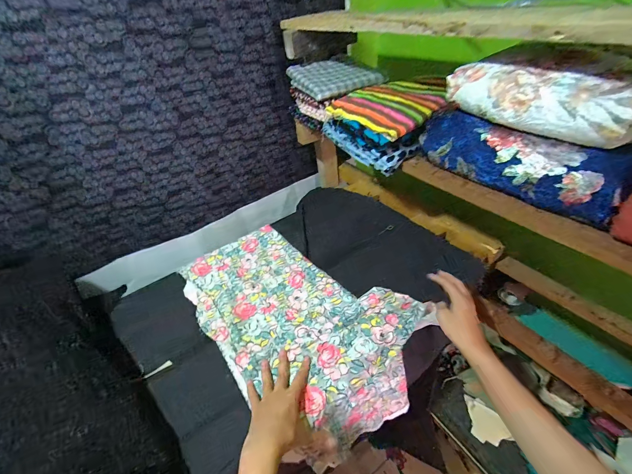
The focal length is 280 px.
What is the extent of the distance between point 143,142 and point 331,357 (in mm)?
640

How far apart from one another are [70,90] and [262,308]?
578mm

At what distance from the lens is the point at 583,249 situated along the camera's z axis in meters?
0.367

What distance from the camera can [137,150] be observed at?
67.4 cm

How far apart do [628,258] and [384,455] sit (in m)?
1.067

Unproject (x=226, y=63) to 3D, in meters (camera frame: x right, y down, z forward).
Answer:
(-0.220, -0.425, 0.699)

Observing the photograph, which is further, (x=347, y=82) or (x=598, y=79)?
(x=347, y=82)

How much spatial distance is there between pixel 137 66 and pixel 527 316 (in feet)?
3.790

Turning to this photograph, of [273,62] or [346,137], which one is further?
[273,62]

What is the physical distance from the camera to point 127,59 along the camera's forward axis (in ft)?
1.909

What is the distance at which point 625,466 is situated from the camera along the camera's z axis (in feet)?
1.655

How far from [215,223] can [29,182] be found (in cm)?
43.8

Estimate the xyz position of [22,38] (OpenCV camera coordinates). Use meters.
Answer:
(-0.513, -0.347, 0.497)

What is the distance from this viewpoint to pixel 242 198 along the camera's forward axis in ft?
2.895

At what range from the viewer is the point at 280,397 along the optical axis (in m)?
0.417

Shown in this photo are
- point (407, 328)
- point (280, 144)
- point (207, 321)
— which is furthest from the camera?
point (280, 144)

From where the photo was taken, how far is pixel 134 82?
0.607 m

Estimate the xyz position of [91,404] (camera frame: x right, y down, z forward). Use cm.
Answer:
(-40.0, 30.0, 50.7)

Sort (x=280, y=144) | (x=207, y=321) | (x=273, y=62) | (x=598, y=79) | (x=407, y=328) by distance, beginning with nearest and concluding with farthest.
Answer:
1. (x=598, y=79)
2. (x=407, y=328)
3. (x=207, y=321)
4. (x=273, y=62)
5. (x=280, y=144)

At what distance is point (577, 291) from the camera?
562mm

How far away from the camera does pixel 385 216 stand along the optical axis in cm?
75.1

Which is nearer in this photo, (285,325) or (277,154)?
(285,325)

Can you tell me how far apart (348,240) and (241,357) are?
0.392 meters
